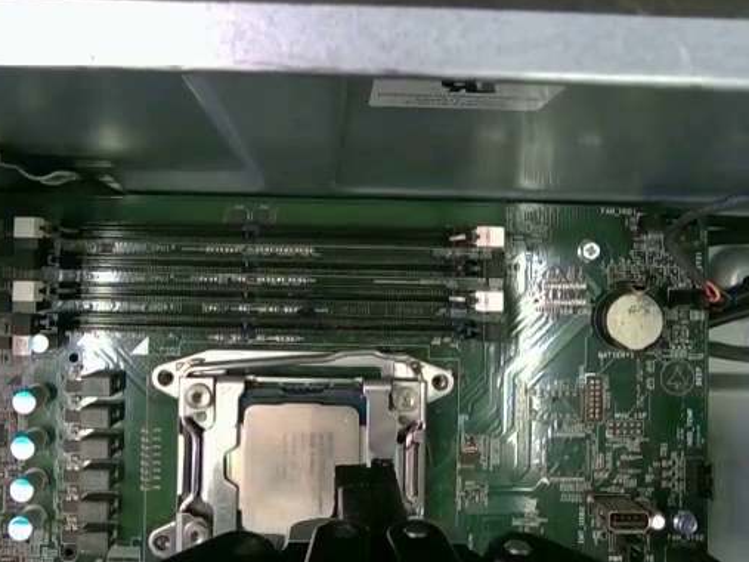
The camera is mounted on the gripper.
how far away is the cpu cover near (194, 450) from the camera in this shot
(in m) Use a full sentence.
From the lens, the cpu cover near (194, 450) is about 0.195m away.
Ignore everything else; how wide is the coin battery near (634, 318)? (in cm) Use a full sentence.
The span of the coin battery near (634, 318) from edge to edge is 2.3cm.
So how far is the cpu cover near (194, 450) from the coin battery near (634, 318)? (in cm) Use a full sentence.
Measured in 3D, the distance from the cpu cover near (194, 450) to the coin battery near (634, 318) is 15.5cm.
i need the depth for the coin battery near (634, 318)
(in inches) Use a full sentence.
Along the camera's viewing axis, the coin battery near (634, 318) is 7.8in out.
